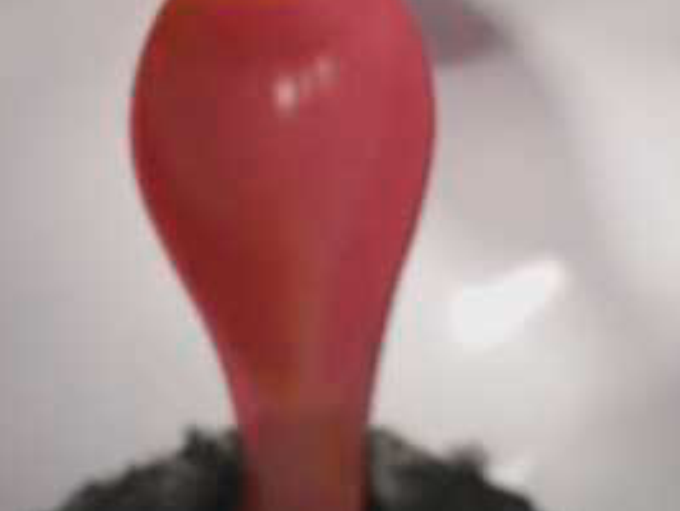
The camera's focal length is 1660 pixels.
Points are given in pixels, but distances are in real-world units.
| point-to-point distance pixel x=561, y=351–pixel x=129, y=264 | 6.2 cm |
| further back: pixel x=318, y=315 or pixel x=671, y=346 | Pixel x=671, y=346 |
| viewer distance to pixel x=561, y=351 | 22.7 cm |
